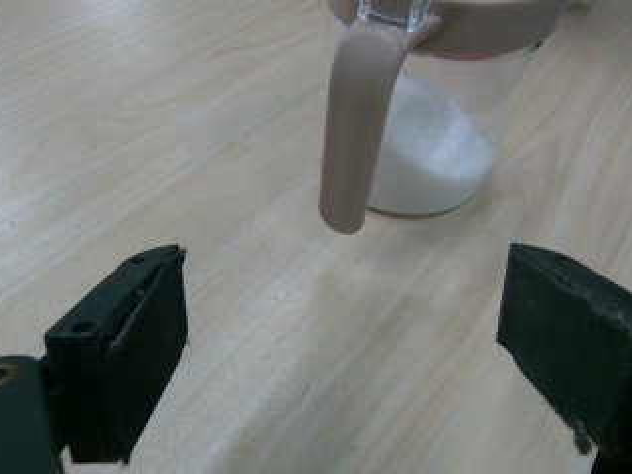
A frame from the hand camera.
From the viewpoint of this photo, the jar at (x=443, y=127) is 15.7 centimeters away.
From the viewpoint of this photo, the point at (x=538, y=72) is 27.1 centimeters away.
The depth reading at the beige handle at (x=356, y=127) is 12.4 centimeters.
